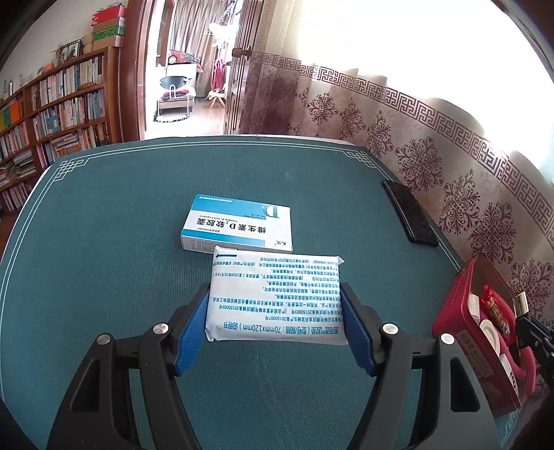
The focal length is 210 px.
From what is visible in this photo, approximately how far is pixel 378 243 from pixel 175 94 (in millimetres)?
3439

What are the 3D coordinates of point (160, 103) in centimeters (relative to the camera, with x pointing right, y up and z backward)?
(-175.0, 198.9, -251.1)

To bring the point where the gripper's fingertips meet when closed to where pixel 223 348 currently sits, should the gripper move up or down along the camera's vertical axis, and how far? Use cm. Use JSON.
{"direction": "down", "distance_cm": 5.9}

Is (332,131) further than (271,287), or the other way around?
(332,131)

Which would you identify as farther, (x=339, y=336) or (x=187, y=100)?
(x=187, y=100)

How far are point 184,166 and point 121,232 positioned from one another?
0.488 feet

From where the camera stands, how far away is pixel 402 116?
372 mm

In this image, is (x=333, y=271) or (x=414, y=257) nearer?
(x=333, y=271)

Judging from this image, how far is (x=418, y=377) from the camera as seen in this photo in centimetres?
14.4

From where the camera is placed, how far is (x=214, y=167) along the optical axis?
0.312 meters

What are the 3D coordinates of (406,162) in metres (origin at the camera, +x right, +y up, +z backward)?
(0.321, 0.168, -0.421)

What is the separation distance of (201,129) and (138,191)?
2.694m

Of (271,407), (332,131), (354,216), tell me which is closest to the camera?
(271,407)

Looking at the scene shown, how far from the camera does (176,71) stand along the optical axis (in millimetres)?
3055

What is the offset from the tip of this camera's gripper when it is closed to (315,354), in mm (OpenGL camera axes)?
(36, -71, -28)

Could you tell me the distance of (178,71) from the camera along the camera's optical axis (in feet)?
10.048

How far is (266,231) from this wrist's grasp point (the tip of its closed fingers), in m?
0.089

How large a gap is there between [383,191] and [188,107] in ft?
11.763

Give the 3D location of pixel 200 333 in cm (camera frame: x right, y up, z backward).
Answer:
(-3.4, -4.7, -8.6)

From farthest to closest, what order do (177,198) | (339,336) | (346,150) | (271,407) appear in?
(346,150), (177,198), (271,407), (339,336)

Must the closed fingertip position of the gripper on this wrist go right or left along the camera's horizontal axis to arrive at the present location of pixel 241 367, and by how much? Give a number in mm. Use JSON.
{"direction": "left", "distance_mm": 25}

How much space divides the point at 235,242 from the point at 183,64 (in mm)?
4822

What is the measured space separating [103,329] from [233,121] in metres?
1.196

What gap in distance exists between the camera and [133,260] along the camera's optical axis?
181 mm

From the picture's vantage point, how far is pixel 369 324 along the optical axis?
0.076 metres

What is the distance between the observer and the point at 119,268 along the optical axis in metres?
0.171

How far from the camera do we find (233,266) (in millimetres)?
110
